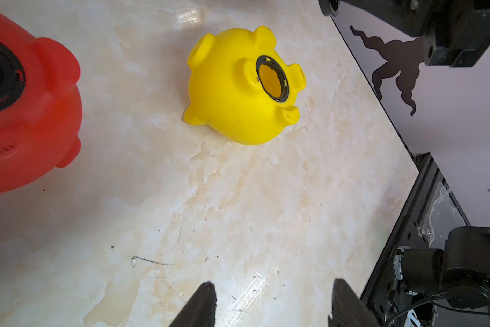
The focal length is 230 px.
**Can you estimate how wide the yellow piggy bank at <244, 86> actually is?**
12 centimetres.

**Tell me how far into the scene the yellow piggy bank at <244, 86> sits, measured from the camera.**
20 centimetres.

